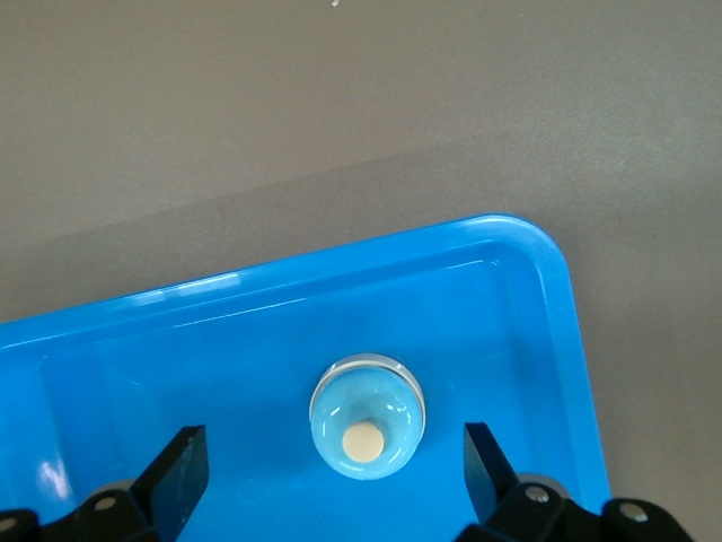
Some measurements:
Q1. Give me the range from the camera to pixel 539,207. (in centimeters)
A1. 23.7

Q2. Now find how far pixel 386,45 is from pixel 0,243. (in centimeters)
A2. 26.1

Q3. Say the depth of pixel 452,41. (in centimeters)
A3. 23.3

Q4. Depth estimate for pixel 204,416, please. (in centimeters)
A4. 26.2

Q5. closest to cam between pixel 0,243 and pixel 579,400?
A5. pixel 579,400

